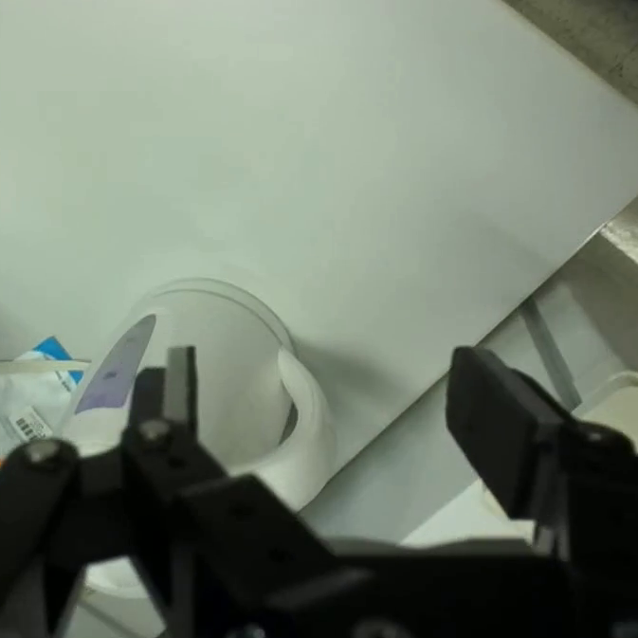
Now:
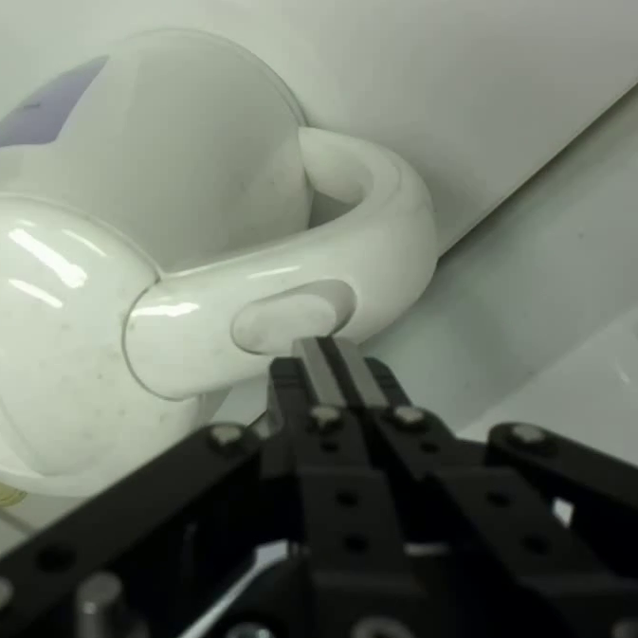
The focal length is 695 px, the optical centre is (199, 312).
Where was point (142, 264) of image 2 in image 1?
hidden
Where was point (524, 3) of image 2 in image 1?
[427, 266]
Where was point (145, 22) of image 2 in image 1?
[182, 271]
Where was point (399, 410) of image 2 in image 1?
on the gripper
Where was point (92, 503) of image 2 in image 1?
on the gripper
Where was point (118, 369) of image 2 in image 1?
hidden
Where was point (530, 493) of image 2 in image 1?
on the gripper
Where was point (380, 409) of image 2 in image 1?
on the gripper
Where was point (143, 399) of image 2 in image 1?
hidden
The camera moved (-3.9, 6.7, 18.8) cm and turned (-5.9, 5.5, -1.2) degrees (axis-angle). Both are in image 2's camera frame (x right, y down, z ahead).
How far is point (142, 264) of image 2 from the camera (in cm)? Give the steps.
Same point in image 1: hidden, so can't triangulate
Depth: about 20.0 cm
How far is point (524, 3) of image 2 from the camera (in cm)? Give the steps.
Same point in image 1: (427, 266)
Lens distortion: small
Without the rotation = (427, 266) rotated by (5.9, -5.5, 1.2) degrees = (359, 200)
Shift in y = 200 - 3 = 197 px
Pixels from centre = 200 - 312 = -112 px
Depth = (focal length * move down - pixels from centre * move ahead) / shift = (695 * 6.7 - (-112) * 18.8) / 197 = (4656.5 - (-2105.6)) / 197 = 6762.1 / 197 = 34.3 cm
